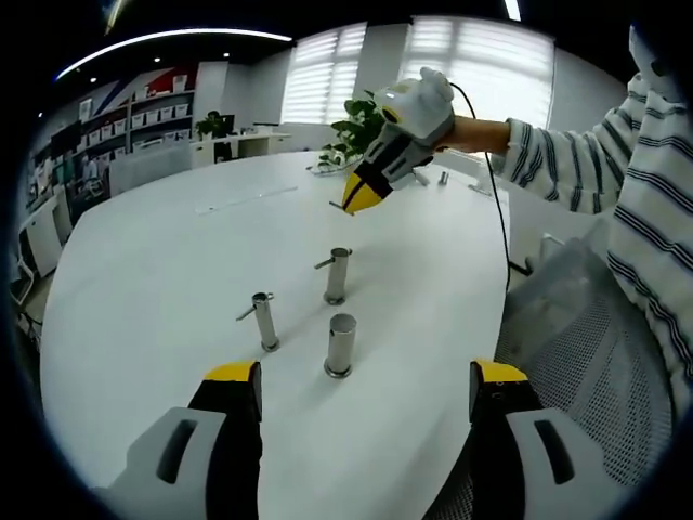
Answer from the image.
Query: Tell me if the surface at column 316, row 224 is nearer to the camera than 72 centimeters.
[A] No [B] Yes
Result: [B]
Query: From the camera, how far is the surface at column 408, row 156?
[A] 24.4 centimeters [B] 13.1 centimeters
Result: [A]
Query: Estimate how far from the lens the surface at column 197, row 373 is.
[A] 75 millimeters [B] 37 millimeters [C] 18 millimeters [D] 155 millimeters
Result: [D]
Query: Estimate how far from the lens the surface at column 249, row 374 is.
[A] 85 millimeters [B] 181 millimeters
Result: [A]
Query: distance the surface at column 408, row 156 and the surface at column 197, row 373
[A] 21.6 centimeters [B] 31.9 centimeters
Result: [B]
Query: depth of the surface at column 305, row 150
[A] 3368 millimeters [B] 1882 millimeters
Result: [A]
